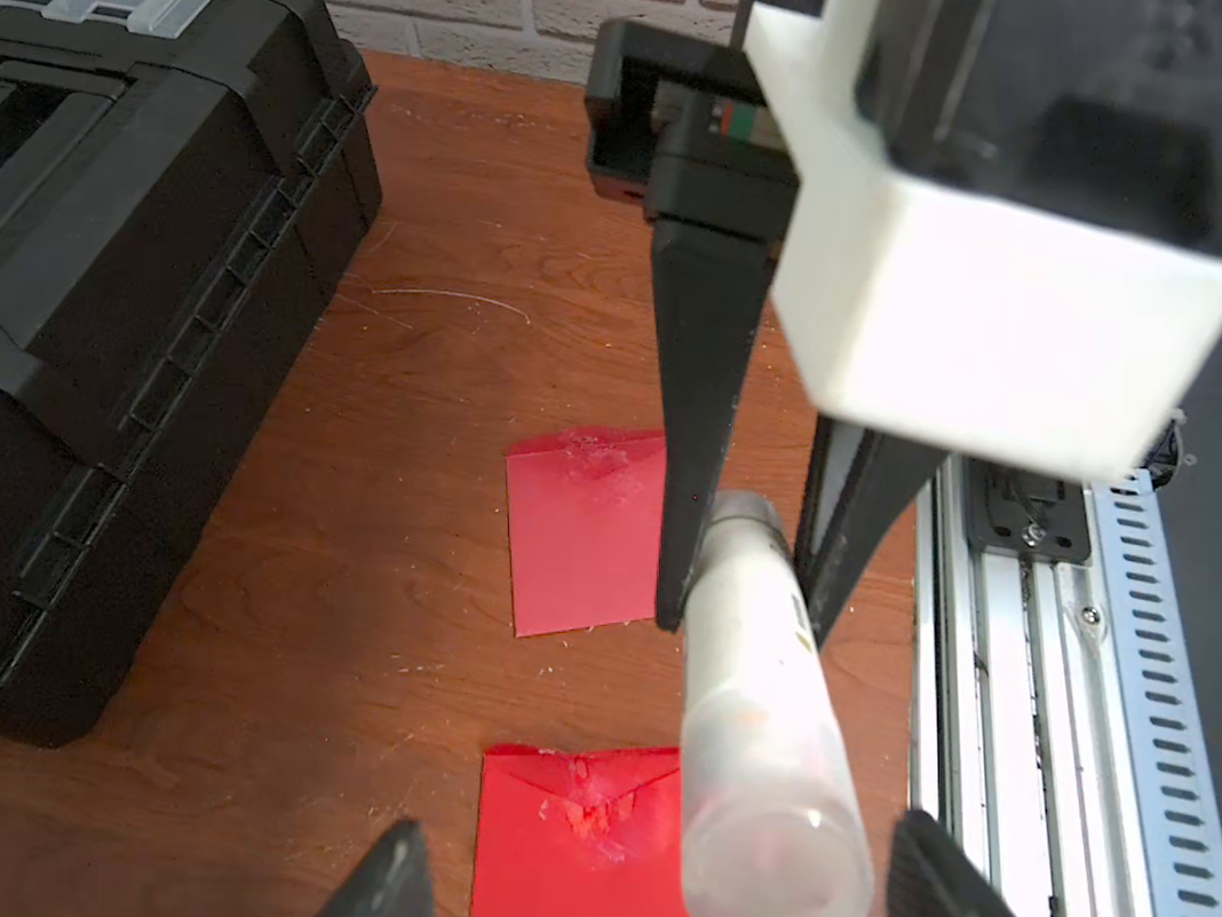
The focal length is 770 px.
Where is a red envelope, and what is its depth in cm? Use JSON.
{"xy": [581, 477], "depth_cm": 48.1}
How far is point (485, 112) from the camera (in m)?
0.658
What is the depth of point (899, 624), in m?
0.431
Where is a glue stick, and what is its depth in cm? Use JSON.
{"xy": [779, 869], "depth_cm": 10.4}
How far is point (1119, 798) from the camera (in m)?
0.385
